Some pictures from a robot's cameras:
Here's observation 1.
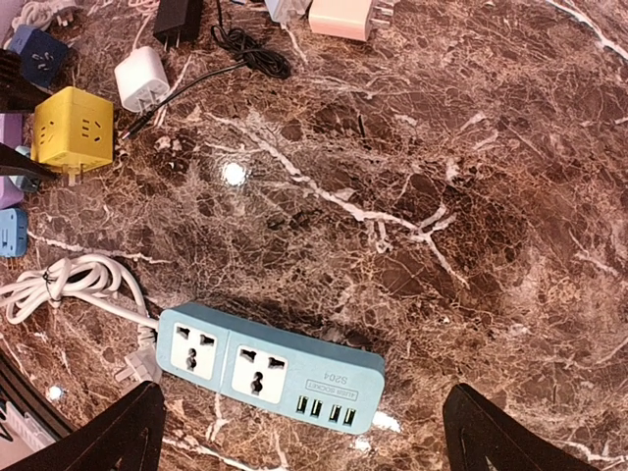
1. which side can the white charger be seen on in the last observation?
left
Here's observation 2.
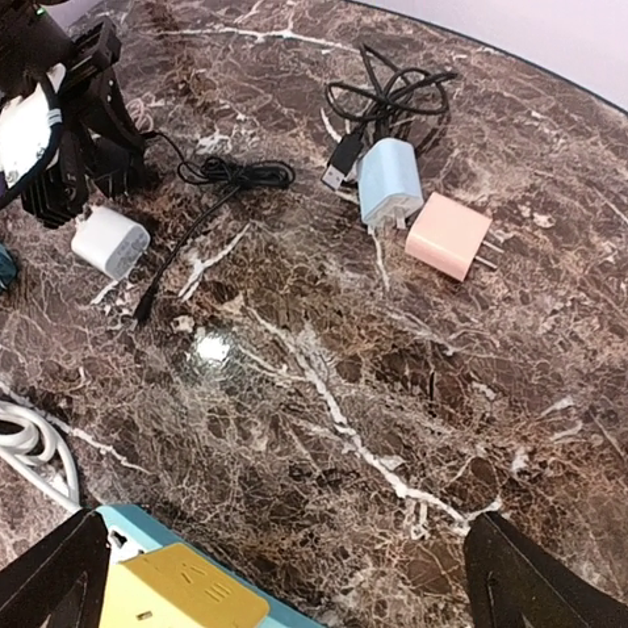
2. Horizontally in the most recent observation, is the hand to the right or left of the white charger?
right
